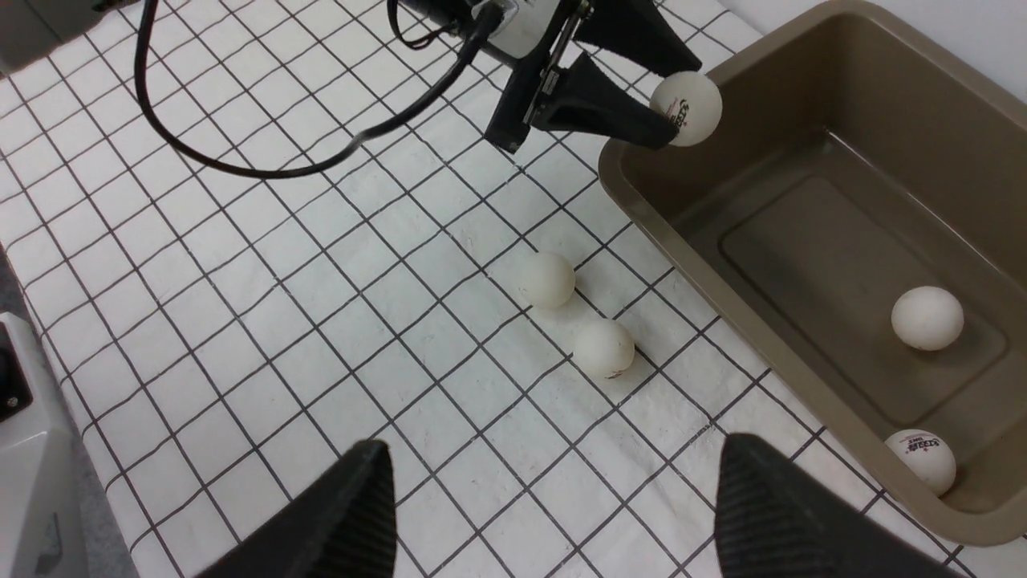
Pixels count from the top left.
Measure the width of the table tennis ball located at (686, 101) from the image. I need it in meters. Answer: 0.031 m
